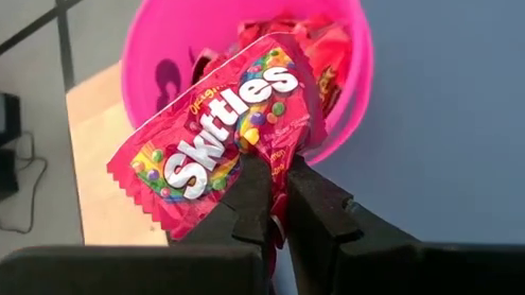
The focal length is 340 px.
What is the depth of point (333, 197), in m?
0.075
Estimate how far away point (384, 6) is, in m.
0.271
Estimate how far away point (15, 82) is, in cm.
184.2
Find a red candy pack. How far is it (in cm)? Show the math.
Pixel: (248, 110)
Edges: (153, 216), (316, 89)
Span in pixels = √((316 − 153)² + (216 − 89)²) = 207 px
True span ≈ 6.7 cm
Depth = focal length × true span ÷ span in pixels = 340 × 6.7 ÷ 207 = 11.0 cm
